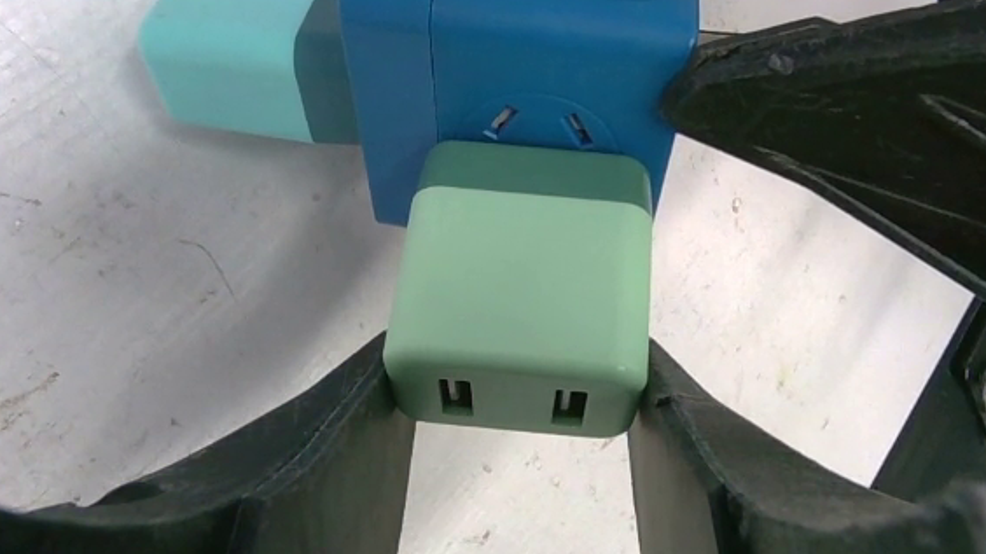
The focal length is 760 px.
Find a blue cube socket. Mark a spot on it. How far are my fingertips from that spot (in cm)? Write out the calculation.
Where the fingertips would meet: at (520, 349), depth ≈ 14.9 cm
Blue cube socket: at (516, 62), depth ≈ 11.9 cm
Forward = object depth − fingertip depth = 11.9 − 14.9 = -3.0 cm
Right of the fingertips ≈ 0.0 cm
Down from the fingertips ≈ -4.8 cm
Straight-line distance = √(forward² + right² + down²) = √((-3.0)² + 0.0² + (-4.8)²) = 5.7 cm
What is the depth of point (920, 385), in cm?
39.6
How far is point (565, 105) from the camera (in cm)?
12.5
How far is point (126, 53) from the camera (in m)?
0.168
